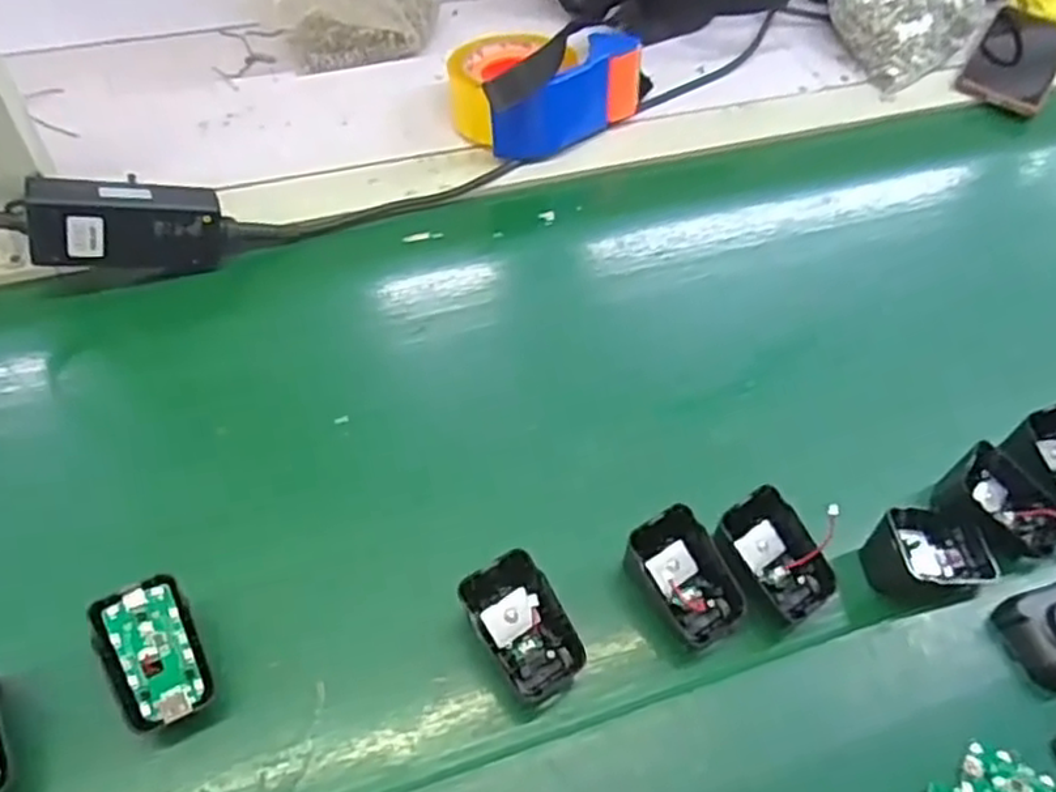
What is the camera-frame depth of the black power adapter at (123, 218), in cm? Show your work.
Opposite edges: (25, 219), (221, 230)
True size parallel to the image plane ≈ 13.1 cm
Size in pixels = √((221 - 25)² + (230 - 219)²) = 196 px
Focal length ≈ 820 px
Depth = focal length · true size / size in pixels = 820 · 13.1 / 196 = 54.8 cm
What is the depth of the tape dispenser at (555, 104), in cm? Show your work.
Opposite edges: (450, 102), (644, 85)
True size parallel to the image plane ≈ 16.1 cm
Size in pixels = √((644 - 450)² + (102 - 85)²) = 195 px
Depth = focal length · true size / size in pixels = 820 · 16.1 / 195 = 67.7 cm
